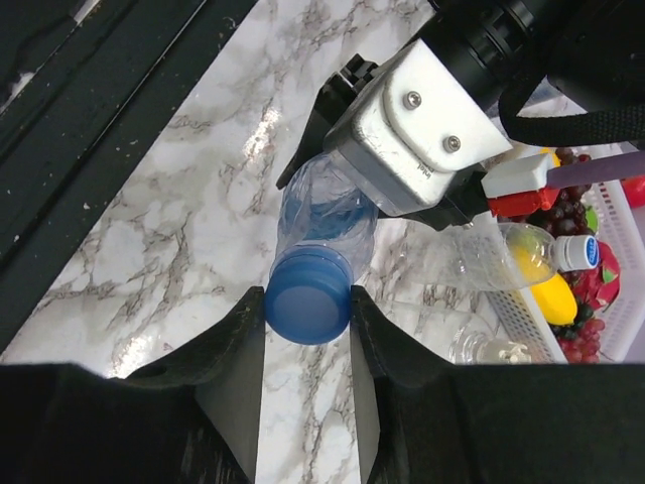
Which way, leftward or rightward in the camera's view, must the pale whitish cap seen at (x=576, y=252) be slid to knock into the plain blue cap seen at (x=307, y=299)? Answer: leftward
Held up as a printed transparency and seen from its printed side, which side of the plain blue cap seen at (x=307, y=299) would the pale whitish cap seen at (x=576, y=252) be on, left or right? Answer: right
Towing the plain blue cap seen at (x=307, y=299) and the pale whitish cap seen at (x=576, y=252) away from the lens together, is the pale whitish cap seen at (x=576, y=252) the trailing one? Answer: no
